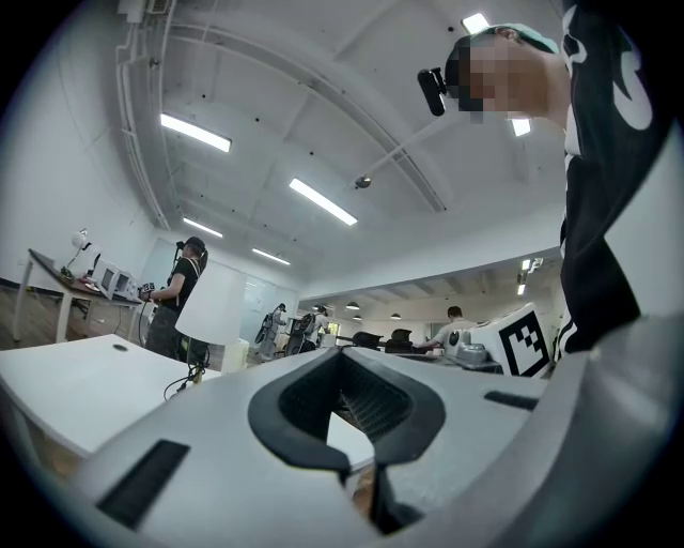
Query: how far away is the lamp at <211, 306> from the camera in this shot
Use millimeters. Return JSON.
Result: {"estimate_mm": 294}
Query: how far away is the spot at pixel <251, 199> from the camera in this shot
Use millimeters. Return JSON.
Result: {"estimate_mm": 3547}
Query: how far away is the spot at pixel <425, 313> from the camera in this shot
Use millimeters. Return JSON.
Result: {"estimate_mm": 5466}
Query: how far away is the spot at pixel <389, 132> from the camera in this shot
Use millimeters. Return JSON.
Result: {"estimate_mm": 1663}
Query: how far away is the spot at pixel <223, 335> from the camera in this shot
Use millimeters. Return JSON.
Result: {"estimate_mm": 299}
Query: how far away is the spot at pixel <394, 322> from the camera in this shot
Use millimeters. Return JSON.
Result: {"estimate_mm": 5874}
